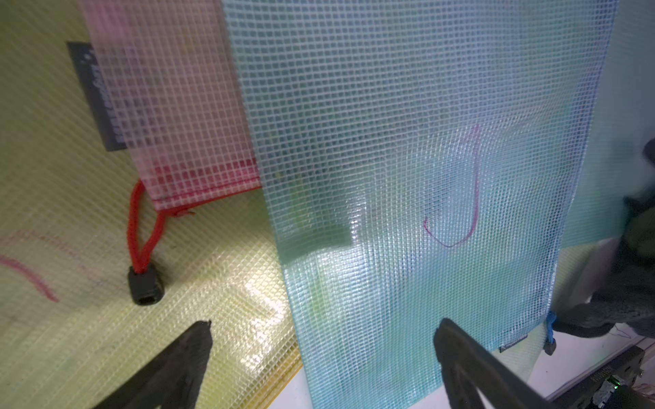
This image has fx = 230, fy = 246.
Prompt: State the gripper-frame displacement from the fingertips to the small label located at (512, 344).
Response: 18.0cm to the right / 12.4cm down / 7.4cm forward

Prompt: Robot, how far are your fingertips from the document bag located at (407, 177)?
Response: 8.3cm

